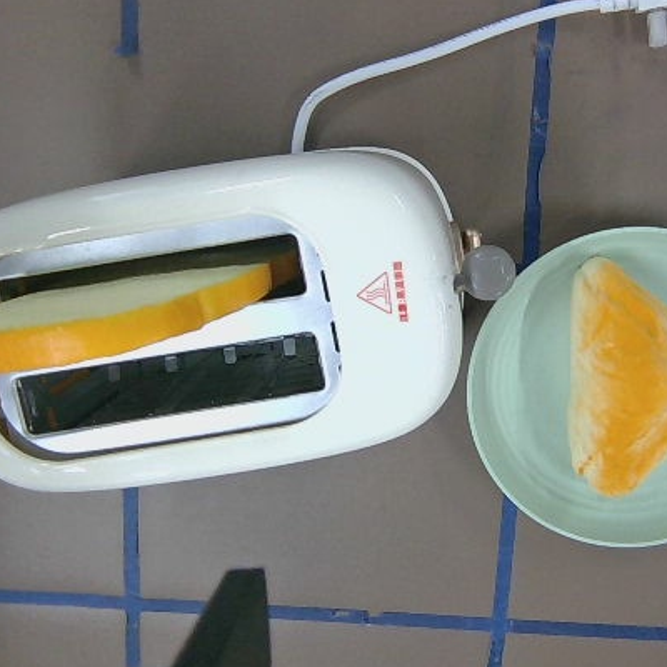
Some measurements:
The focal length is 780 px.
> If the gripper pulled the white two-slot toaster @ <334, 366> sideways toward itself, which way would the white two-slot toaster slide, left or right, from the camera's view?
Right
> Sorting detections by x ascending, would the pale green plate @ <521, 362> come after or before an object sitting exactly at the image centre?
After
